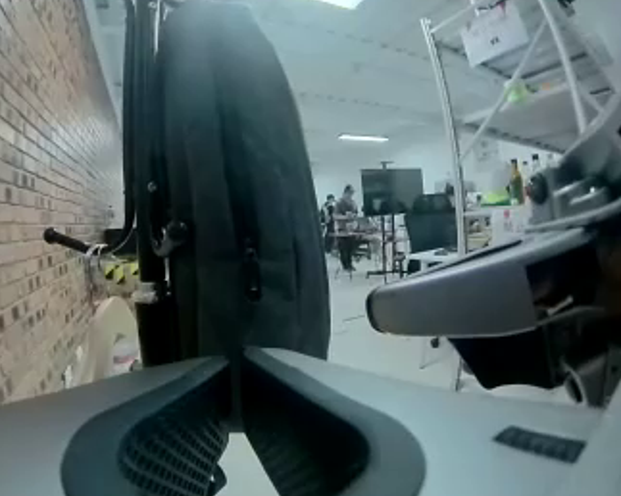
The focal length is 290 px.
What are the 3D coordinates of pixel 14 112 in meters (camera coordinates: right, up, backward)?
(-0.858, 0.395, -0.509)

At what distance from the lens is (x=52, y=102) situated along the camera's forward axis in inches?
30.95

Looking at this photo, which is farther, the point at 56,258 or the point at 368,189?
the point at 368,189

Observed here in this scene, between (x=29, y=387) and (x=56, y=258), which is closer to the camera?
(x=29, y=387)

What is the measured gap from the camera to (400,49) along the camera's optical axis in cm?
274.3

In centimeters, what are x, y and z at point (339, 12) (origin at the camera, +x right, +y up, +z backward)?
(36.1, 198.6, -207.5)

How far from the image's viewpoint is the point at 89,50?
3.953 ft

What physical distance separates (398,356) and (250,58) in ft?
7.42

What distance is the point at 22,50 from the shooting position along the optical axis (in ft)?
1.56

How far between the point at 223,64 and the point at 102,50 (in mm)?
2481

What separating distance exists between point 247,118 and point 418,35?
10.753 feet

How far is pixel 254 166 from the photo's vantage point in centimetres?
19.4

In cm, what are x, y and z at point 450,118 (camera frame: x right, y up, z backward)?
(67.4, 57.3, -126.6)

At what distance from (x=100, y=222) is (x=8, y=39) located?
162.6 centimetres

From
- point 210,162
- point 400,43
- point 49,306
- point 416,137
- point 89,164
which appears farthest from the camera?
point 416,137

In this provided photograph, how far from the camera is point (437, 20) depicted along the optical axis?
225.6 centimetres

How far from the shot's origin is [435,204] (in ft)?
8.88

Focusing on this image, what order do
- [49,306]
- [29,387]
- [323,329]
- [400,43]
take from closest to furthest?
[323,329]
[29,387]
[49,306]
[400,43]

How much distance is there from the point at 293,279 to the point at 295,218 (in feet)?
0.15

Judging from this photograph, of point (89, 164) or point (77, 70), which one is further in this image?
point (89, 164)

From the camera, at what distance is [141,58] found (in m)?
0.26

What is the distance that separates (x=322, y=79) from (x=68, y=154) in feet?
10.25

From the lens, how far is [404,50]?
2794 millimetres
